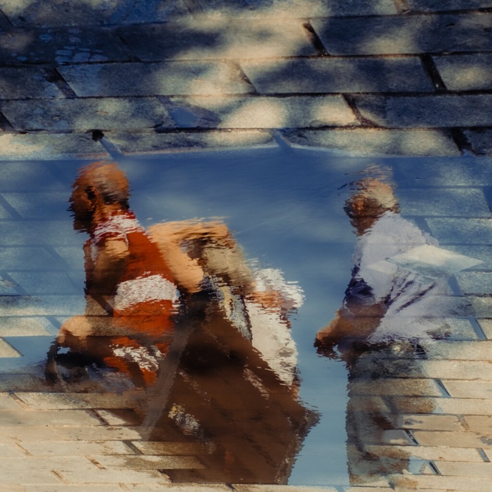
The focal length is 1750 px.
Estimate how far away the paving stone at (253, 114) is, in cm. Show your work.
Endpoints: (169, 113), (353, 111)
True span ≈ 20.7 cm
Span in the image = √((353 - 169)² + (113 - 111)²) = 184 px
Depth = focal length × true span / span in the image = 1750 × 20.7 / 184 = 196.9 cm
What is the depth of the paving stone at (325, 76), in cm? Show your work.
Endpoints: (246, 75), (426, 75)
True span ≈ 19.9 cm
Span in the image = 426 - 246 = 180 px
Depth = focal length × true span / span in the image = 1750 × 19.9 / 180 = 193.5 cm
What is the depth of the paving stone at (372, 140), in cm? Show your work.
Endpoints: (289, 141), (454, 141)
True span ≈ 18.6 cm
Span in the image = 454 - 289 = 165 px
Depth = focal length × true span / span in the image = 1750 × 18.6 / 165 = 197.3 cm
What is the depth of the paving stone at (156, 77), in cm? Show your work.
Endpoints: (65, 80), (245, 77)
True span ≈ 19.9 cm
Span in the image = √((245 - 65)² + (80 - 77)²) = 180 px
Depth = focal length × true span / span in the image = 1750 × 19.9 / 180 = 193.5 cm
